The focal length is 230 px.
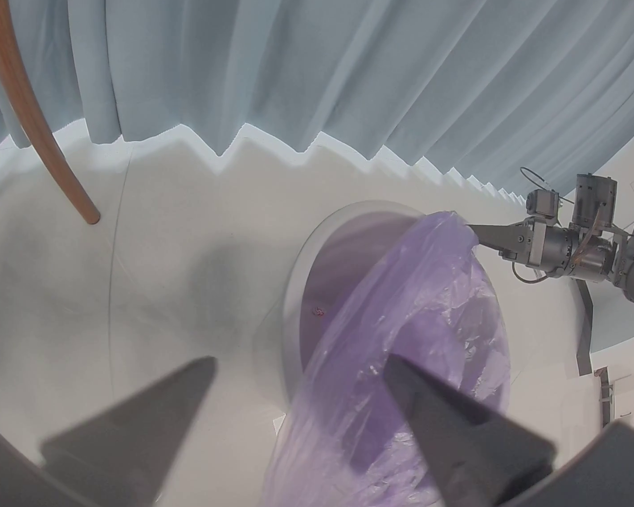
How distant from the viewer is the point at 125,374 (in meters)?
0.227

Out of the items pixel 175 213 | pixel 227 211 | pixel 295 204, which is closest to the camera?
pixel 175 213

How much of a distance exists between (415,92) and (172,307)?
63.4 cm

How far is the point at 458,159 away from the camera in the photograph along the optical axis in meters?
0.728

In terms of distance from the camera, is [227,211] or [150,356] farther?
[227,211]

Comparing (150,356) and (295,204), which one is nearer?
(150,356)

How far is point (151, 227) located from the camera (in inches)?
12.91

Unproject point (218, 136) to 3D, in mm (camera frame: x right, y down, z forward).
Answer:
(-182, -220, 379)

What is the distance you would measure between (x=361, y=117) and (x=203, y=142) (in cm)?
39.2

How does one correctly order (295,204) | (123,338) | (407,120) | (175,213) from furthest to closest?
1. (407,120)
2. (295,204)
3. (175,213)
4. (123,338)

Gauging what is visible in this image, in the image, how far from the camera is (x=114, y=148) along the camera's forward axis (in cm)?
34.6

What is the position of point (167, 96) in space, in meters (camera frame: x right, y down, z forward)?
(-0.277, -0.298, 0.324)

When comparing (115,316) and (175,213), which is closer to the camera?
(115,316)

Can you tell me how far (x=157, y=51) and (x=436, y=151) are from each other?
33.53 inches

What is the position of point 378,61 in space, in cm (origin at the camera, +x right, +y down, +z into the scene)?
(14.6, -42.2, 41.2)

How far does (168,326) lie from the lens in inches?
11.09

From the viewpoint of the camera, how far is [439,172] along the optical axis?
0.857 metres

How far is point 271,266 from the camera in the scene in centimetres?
39.3

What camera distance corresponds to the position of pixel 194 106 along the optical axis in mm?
366

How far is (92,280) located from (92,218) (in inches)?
4.05

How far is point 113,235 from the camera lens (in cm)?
29.2

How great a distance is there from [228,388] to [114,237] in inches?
11.78

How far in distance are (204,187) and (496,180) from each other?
4.377 ft
